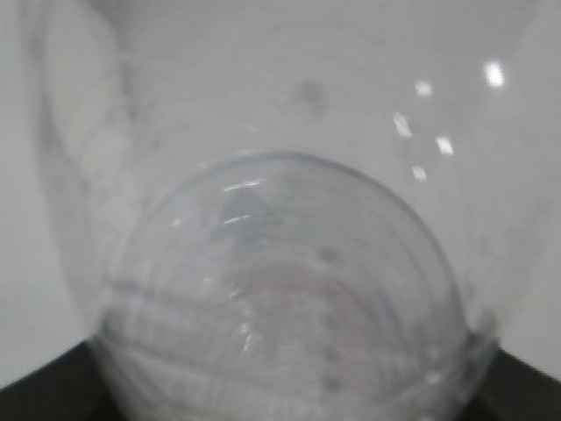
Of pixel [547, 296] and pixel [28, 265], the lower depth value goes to pixel [547, 296].
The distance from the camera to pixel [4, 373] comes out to 36.2 centimetres.
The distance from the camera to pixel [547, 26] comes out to 38.6 centimetres.
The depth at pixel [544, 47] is 38.6 centimetres.
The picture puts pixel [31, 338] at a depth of 39.9 centimetres.
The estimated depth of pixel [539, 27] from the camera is 38.8 centimetres.
